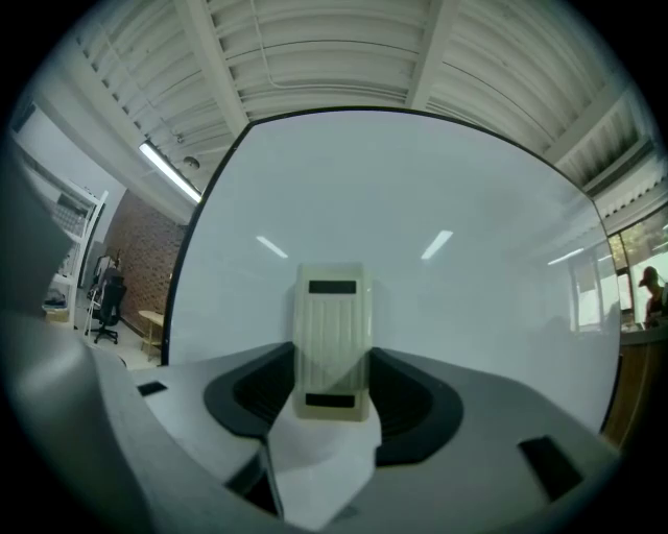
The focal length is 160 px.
**Question:** How far is the spot at pixel column 208, row 169 from where the picture was taken, in mm? Digits only.
**Answer:** 1785

**Question:** Q: distance between the spot at pixel column 334, row 331 and the spot at pixel column 309, row 389, in mm? Digits only.
**Answer:** 48

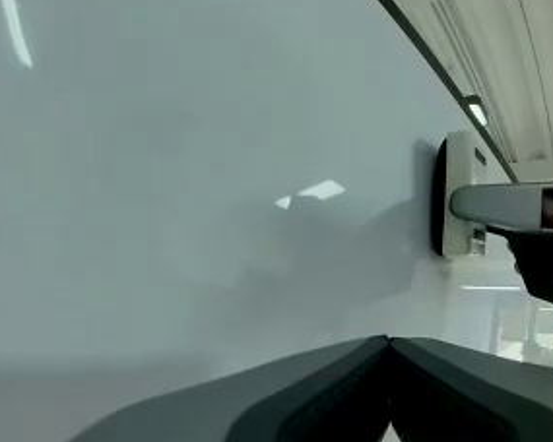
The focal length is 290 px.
**Question:** How far is the spot at pixel column 476, row 225 from where the picture was taken, in mm? Digits only.
**Answer:** 203

**Question:** Q: distance between the spot at pixel column 280, row 239 and the spot at pixel column 311, row 233, in mm? Digits only.
**Answer:** 22

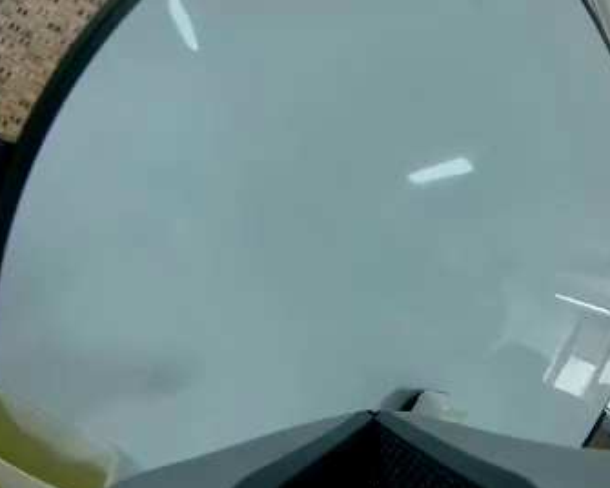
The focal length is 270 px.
**Question:** How far is the spot at pixel column 274, row 259 from where the picture was taken, in mm? Digits only.
**Answer:** 194

**Question:** Q: distance between the spot at pixel column 173, row 159 and the spot at pixel column 603, row 354, in mm? Digits only.
**Answer:** 732

